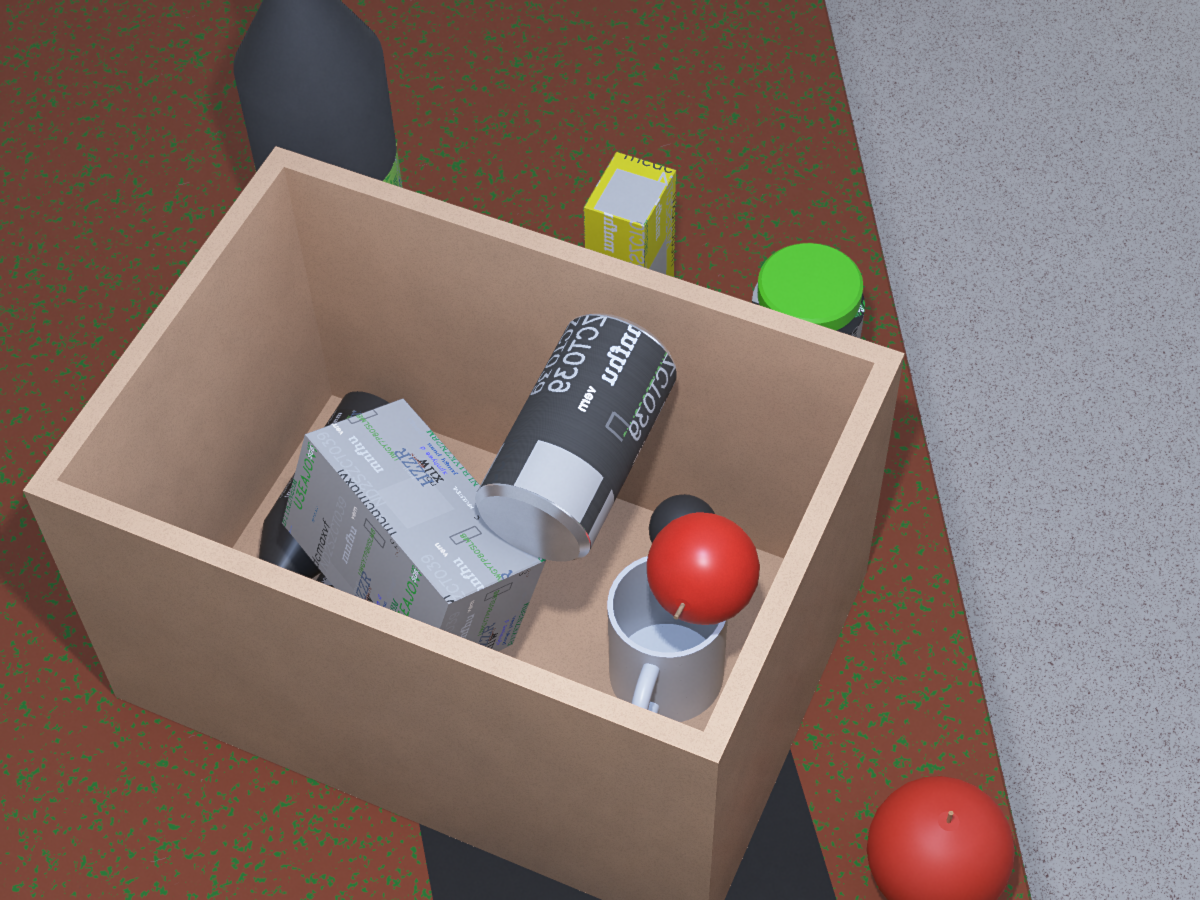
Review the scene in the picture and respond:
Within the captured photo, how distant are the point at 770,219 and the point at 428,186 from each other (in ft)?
0.80

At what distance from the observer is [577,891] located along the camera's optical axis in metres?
1.12

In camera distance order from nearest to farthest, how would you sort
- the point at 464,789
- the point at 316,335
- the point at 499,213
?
the point at 464,789
the point at 316,335
the point at 499,213

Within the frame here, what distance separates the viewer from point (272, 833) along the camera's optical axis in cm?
114.5

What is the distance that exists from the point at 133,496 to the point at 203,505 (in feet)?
0.30

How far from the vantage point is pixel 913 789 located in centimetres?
108.4

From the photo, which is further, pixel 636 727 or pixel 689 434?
pixel 689 434

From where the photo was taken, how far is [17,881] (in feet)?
3.71

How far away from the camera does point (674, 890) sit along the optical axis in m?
1.06

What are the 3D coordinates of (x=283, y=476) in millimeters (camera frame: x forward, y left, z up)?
(1282, 202, -17)

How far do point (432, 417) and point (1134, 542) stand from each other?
119.2 cm

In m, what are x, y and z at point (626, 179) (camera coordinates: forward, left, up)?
(1.166, -0.015, 0.157)

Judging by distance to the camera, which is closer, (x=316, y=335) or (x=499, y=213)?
(x=316, y=335)

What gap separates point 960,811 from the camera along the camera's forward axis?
1067mm

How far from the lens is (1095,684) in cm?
213.8

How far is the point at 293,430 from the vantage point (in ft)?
4.20

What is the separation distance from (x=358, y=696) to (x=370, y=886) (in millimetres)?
146
